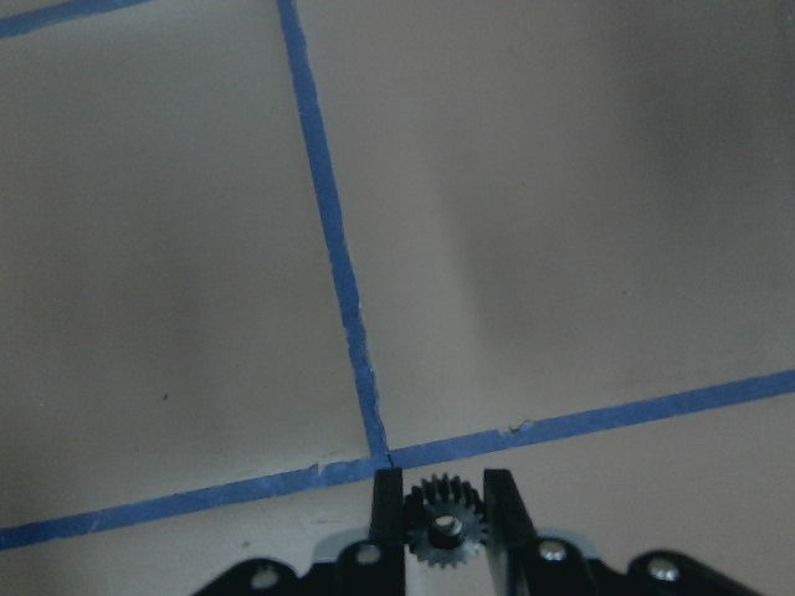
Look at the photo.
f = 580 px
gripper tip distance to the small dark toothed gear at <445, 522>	0.6 centimetres
